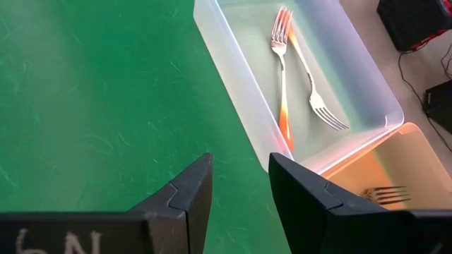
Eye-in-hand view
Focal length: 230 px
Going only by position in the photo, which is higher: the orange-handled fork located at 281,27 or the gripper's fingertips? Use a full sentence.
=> In the photo, the orange-handled fork located at 281,27 appears higher than the gripper's fingertips.
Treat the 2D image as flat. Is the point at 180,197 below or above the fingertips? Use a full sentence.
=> In the 2D image, the point at 180,197 is below the fingertips.
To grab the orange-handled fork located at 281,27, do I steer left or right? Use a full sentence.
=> Relative to the end effector, the orange-handled fork located at 281,27 falls on the right.
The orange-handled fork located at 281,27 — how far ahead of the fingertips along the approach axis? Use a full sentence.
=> For the fingertips to be even with the orange-handled fork located at 281,27, the arm must advance 278 mm.
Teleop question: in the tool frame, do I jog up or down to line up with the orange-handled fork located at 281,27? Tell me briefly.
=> The gripper should go up.
